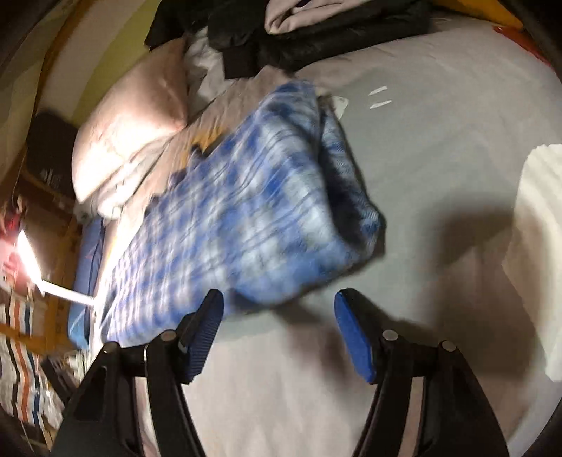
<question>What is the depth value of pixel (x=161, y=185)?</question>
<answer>45.6 cm.</answer>
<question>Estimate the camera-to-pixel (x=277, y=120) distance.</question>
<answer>14.4 cm.</answer>
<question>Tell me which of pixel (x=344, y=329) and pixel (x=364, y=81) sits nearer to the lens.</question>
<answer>Pixel (x=344, y=329).</answer>
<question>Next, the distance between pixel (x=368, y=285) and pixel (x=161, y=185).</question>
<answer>50.6 cm.</answer>
